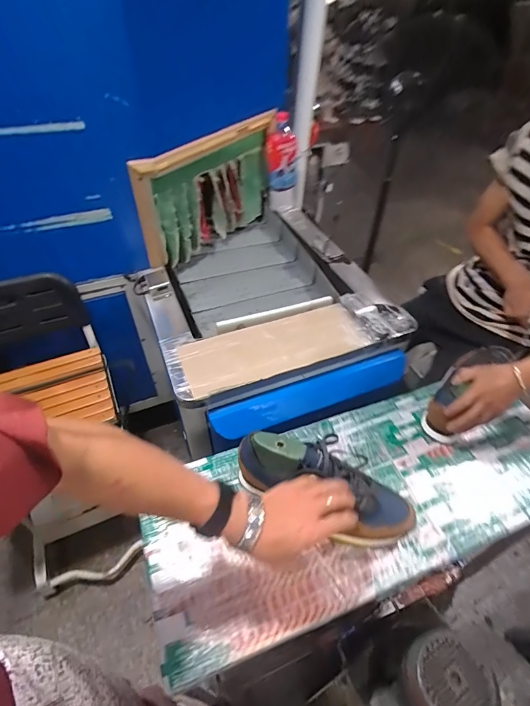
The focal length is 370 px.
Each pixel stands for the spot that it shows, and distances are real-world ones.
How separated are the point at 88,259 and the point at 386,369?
838mm

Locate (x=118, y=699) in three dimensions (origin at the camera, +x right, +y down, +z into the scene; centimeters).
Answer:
(-21.0, 49.9, 53.8)

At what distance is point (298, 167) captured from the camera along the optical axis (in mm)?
1340

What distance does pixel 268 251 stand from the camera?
1.249 metres

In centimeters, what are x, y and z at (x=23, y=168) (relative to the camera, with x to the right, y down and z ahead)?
(-58.2, -44.6, 90.3)

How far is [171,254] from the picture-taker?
106.7 cm

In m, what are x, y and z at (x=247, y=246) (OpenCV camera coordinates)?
(-0.058, -0.360, 1.261)

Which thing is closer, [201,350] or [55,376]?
[201,350]

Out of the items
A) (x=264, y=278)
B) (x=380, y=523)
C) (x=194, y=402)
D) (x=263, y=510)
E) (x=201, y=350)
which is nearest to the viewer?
(x=263, y=510)

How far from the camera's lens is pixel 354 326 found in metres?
0.908

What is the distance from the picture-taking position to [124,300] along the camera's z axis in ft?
3.695

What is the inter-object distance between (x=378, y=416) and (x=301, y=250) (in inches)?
25.67

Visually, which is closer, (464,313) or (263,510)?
(263,510)

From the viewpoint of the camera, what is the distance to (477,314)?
1018mm

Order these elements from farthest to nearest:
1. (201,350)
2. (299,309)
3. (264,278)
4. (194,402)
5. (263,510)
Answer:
(264,278)
(299,309)
(201,350)
(194,402)
(263,510)

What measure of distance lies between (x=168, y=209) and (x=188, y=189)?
81 millimetres

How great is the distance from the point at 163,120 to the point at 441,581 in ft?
5.014

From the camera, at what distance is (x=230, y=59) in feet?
2.890

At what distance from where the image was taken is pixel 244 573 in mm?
599

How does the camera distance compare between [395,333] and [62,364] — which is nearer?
[395,333]

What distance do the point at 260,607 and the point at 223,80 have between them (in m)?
1.130

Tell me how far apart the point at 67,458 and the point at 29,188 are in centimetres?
95.5

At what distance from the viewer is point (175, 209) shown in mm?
1020
